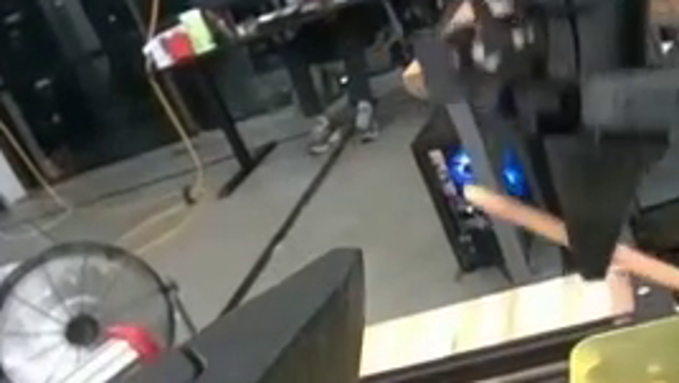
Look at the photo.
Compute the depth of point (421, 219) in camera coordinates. 3.22 metres
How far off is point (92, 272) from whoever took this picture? 2.85 metres
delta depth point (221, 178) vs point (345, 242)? 1.44 metres
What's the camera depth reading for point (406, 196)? 3.48 metres
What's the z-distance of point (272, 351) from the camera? 0.08 metres
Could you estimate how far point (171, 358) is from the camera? 0.08 metres
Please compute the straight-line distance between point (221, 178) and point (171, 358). 4.74 metres
